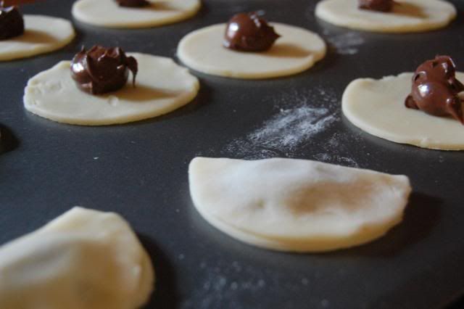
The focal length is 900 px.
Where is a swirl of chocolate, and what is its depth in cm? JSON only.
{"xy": [102, 69], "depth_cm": 39.1}
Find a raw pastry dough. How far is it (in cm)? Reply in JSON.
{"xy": [296, 201], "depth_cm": 31.9}
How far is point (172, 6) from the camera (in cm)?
50.1
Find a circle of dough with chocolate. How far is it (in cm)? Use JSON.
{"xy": [114, 105], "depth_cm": 39.0}
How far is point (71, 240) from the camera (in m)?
0.295
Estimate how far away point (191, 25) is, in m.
0.486
